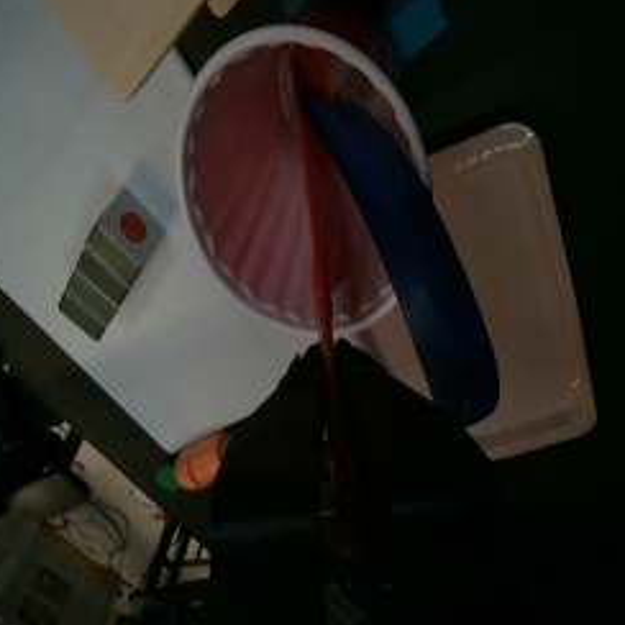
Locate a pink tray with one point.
<531, 275>
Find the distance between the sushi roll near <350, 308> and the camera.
I can't find the sushi roll in this picture.
